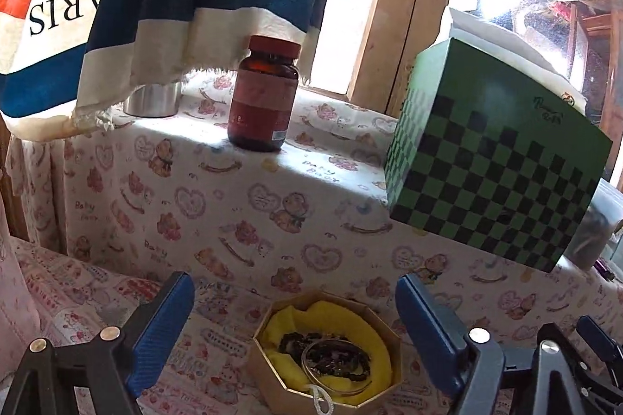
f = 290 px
1. What width must the gripper clear to close on the brown pill bottle? (Unit: m) Leave out the unit.
0.053
2. Which is further into the scene, the brown pill bottle or the green checkered box?
brown pill bottle
